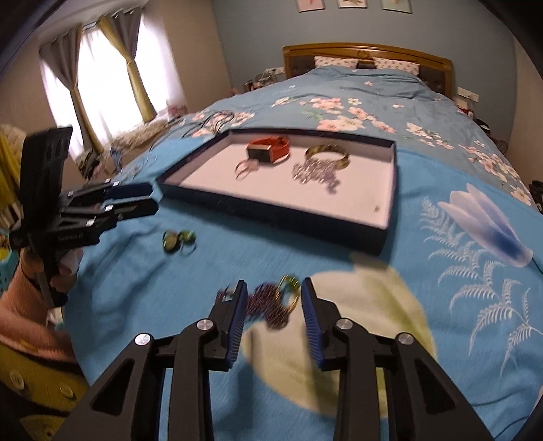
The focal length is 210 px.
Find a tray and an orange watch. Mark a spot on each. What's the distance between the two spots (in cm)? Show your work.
Tray: at (204, 167), depth ≈ 31.9 cm
Orange watch: at (270, 149), depth ≈ 26.9 cm
Gap in the image plane ≈ 11.0 cm
Depth gap = 31.9 - 26.9 = 5.0 cm
Straight-line distance = sqrt(gap in the image plane^2 + depth gap^2) = sqrt(11.0^2 + 5.0^2) = 12.1 cm
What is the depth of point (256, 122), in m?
0.58
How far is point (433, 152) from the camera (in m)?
0.40
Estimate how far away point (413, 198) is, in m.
0.19
